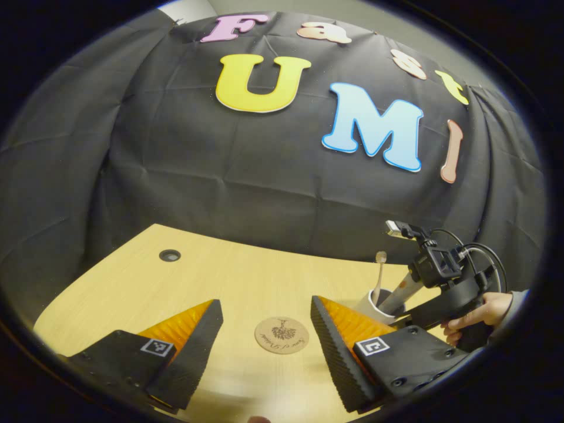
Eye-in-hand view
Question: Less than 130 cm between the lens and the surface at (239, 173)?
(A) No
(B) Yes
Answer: (B)

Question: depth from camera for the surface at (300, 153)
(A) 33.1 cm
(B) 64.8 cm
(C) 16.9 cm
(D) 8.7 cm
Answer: (B)

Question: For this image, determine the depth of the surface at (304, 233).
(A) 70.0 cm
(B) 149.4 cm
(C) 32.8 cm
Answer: (A)

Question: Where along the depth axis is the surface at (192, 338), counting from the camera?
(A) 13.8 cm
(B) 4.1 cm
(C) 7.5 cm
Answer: (C)

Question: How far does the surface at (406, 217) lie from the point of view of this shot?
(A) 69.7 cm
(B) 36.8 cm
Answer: (A)

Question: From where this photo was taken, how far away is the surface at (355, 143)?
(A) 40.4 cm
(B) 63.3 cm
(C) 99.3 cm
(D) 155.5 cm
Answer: (B)

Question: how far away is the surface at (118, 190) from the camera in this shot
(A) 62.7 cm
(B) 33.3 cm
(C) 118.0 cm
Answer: (A)

